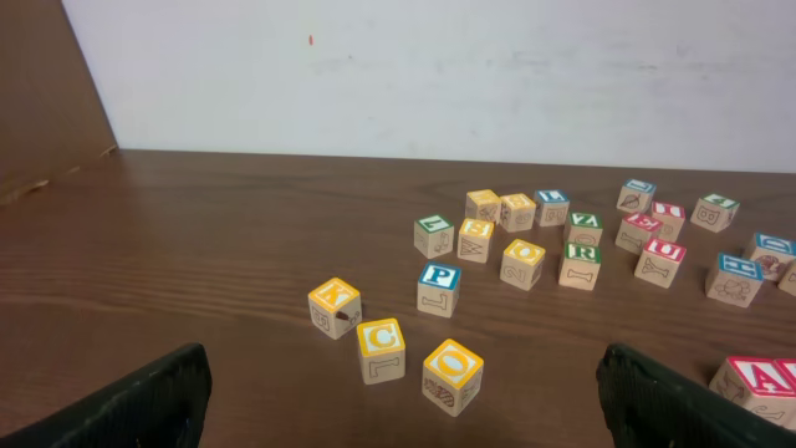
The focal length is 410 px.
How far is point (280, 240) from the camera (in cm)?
43.3
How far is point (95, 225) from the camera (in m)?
0.461
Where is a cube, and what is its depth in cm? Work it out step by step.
Pixel: (452, 365)
Edge pixels: (432, 402), (469, 350)
Apparent size = sqrt((469 - 432)^2 + (402 - 350)^2) = 64 px
Physical size: about 4.2 cm
Distance = focal length * physical size / apparent size = 410 * 4.2 / 64 = 26.9 cm
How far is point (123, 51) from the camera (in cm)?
58.8
